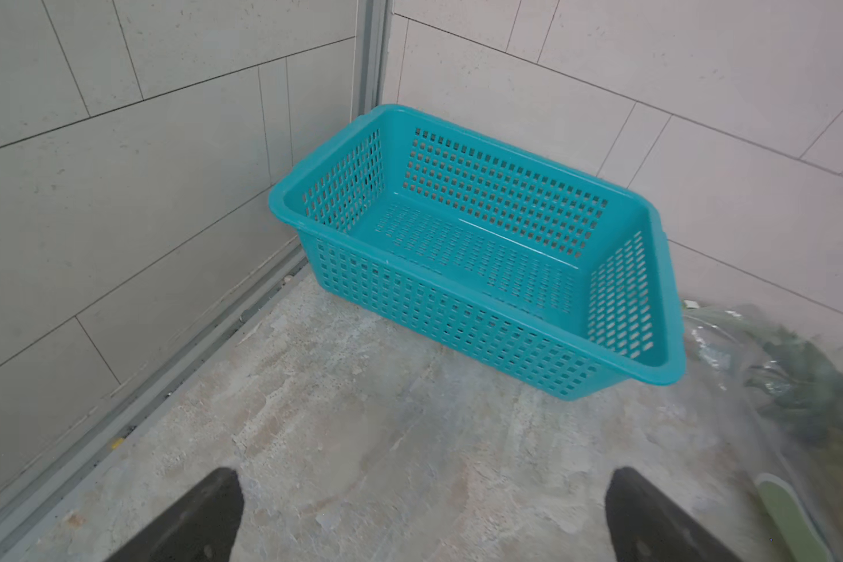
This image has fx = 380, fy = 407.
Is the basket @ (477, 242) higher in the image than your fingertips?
yes
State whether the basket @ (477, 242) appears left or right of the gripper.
right
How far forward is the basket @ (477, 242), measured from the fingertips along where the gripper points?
37.9 centimeters
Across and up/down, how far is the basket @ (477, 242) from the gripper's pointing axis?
right by 6.5 centimeters, then down by 10.9 centimeters
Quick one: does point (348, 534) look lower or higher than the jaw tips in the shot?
lower
